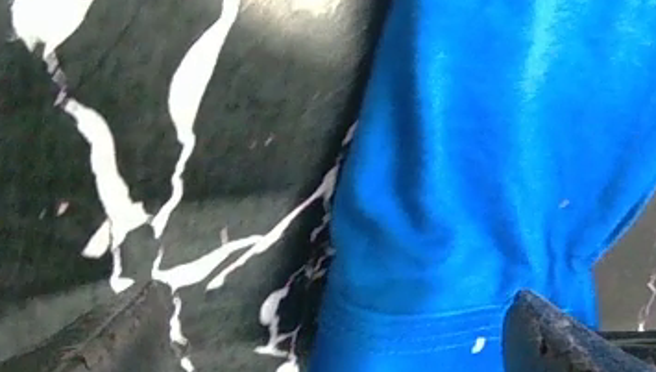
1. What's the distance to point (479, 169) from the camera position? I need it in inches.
7 inches
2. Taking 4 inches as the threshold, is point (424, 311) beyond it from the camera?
yes
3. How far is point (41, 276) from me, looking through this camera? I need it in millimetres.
151 millimetres
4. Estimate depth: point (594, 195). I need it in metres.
0.19 metres
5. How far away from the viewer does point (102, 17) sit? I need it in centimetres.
13 centimetres
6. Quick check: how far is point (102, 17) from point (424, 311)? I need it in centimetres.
9 centimetres
